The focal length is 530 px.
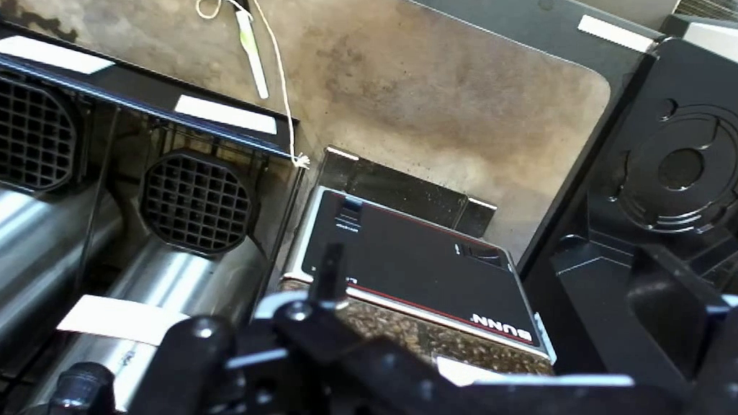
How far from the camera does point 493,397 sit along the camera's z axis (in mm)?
86

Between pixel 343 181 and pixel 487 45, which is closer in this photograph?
pixel 487 45

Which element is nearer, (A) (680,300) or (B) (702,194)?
(A) (680,300)

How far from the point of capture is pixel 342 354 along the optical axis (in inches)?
3.72

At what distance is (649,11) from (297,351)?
152.9 centimetres

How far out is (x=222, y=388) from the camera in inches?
3.86

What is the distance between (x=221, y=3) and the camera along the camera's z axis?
542mm

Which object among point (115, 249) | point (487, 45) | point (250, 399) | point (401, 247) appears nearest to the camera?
point (250, 399)

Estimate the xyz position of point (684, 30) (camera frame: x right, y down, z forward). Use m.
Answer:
(0.766, -0.430, 1.249)

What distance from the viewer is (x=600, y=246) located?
597 mm

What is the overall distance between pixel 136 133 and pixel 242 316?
0.785 ft

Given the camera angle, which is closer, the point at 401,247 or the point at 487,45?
the point at 401,247

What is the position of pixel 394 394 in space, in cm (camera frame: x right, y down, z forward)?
(0.4, 3.0, 8.4)

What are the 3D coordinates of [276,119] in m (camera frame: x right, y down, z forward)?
(-0.099, -0.095, 0.575)

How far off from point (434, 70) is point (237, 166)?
0.751 ft

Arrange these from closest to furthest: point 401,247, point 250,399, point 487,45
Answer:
point 250,399 < point 401,247 < point 487,45

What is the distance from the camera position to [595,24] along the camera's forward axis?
537 millimetres

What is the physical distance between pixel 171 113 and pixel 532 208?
1.350 feet

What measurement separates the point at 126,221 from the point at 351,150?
0.287 m

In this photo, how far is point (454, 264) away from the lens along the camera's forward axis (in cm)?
44.7

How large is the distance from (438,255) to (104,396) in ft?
0.866

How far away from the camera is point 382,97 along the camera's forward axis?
0.576 m

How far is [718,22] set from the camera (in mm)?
1282
